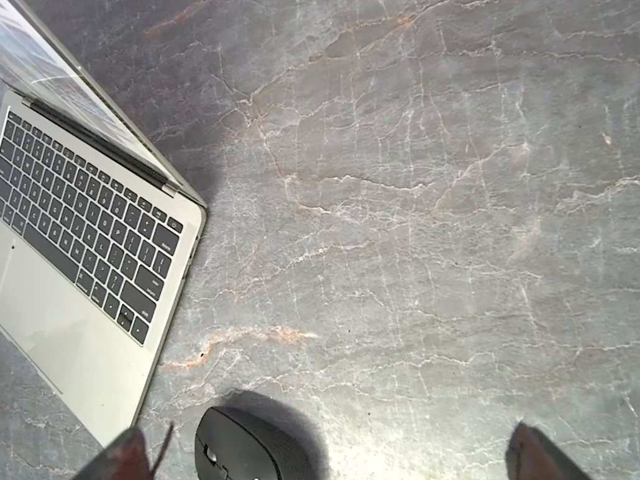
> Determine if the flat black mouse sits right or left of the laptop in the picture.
right
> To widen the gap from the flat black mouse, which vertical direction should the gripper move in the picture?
up
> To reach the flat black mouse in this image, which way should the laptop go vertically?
down
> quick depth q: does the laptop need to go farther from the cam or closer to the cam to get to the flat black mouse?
closer
